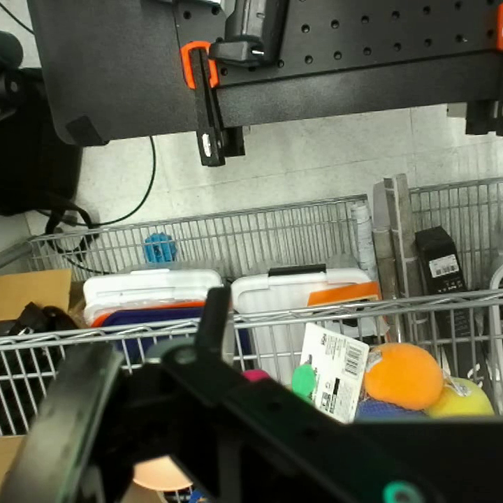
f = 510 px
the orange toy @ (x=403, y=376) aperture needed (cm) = 7.7
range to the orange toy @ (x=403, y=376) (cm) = 52.9
